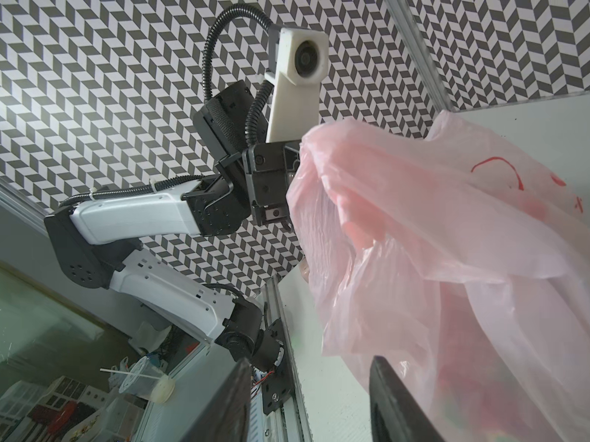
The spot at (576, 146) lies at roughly 14.2 inches from the camera.
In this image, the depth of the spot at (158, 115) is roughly 24.8 inches.
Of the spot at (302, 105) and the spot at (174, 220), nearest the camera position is the spot at (302, 105).
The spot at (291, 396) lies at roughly 17.1 inches from the camera.
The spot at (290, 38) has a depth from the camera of 7.2 inches.
